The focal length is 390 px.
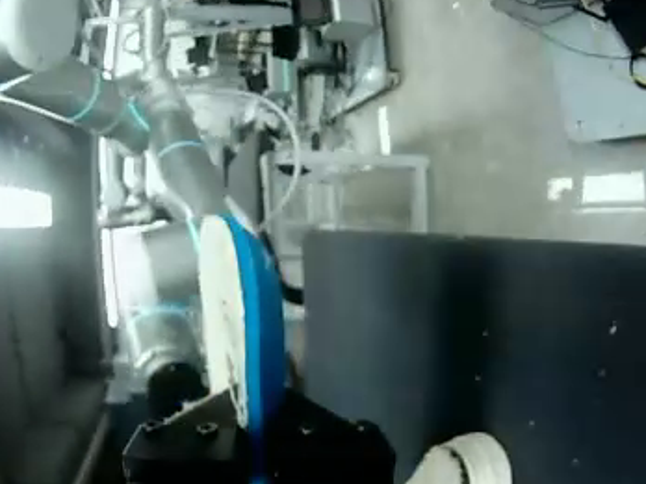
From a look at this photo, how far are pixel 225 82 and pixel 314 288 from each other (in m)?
3.588

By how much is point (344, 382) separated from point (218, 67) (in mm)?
3739

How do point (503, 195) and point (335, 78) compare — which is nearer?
point (503, 195)

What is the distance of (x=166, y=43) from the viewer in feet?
5.122

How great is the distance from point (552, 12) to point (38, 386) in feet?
17.268

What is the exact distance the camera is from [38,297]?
3.688 metres

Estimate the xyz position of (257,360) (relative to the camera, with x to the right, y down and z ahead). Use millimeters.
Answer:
(-16, 29, 92)

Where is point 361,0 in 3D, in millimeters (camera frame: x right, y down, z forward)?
(232, -1176, 1666)

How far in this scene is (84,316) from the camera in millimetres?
4534

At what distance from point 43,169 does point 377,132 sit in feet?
12.863

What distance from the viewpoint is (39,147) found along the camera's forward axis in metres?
3.614

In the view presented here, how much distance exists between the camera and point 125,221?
4.696ft

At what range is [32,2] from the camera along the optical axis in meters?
0.270

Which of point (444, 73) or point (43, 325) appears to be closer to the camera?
point (444, 73)

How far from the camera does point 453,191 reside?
1.454 meters

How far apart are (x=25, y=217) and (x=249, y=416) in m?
3.205

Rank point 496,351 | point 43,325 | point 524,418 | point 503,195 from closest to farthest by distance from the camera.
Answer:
point 524,418 < point 496,351 < point 503,195 < point 43,325

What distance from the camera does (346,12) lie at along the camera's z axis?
164.0cm

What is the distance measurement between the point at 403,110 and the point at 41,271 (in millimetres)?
4370

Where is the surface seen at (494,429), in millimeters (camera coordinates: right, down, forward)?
(149, 152, 279)

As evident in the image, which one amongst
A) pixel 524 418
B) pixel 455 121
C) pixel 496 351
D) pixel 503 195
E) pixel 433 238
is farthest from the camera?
pixel 455 121

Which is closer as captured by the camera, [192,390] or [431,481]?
[431,481]

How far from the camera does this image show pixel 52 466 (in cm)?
296.0
